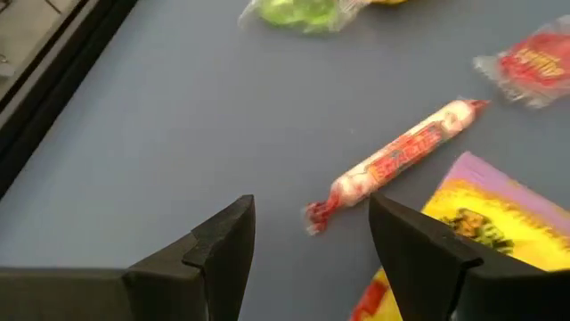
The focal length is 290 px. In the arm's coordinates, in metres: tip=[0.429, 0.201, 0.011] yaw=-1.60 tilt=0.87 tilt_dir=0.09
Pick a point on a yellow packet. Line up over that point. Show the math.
Yellow packet: pixel (476, 226)
Spot straight below the gripper: (315, 218)
Error right in the picture: about 0.055 m
Error up in the picture: about -0.008 m
Picture right, in the arm's axes = (cos(yaw), sin(yaw)) = (cos(-1.60), sin(-1.60)) = (-0.029, -1.000)
Picture up, in the arm's axes = (-sin(yaw), cos(yaw)) = (1.000, -0.029)
Move = error right * picture right + error up * picture up = 0.055 * (-0.029, -1.000) + (-0.008) * (1.000, -0.029) = (-0.010, -0.055) m
Goal = tip + move = (0.429, 0.201) + (-0.010, -0.055) = (0.419, 0.146) m
Distance to move = sqrt((-0.010)^2 + (-0.055)^2) = 0.056 m
Already lined up (within 0.02 m)? 0.056 >= 0.02, so no
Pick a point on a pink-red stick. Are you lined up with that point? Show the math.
Pink-red stick: pixel (401, 152)
Spot straight below the gripper: (315, 218)
Error right in the picture: about 0.035 m
Error up in the picture: about 0.021 m
Picture right, in the arm's axes = (cos(yaw), sin(yaw)) = (cos(-1.60), sin(-1.60)) = (-0.029, -1.000)
Picture up, in the arm's axes = (-sin(yaw), cos(yaw)) = (1.000, -0.029)
Move = error right * picture right + error up * picture up = 0.035 * (-0.029, -1.000) + 0.021 * (1.000, -0.029) = (0.020, -0.036) m
Goal = tip + move = (0.429, 0.201) + (0.020, -0.036) = (0.449, 0.165) m
Distance to move = sqrt(0.020^2 + (-0.036)^2) = 0.041 m
Lined up (within 0.02 m)? 0.041 >= 0.02, so no
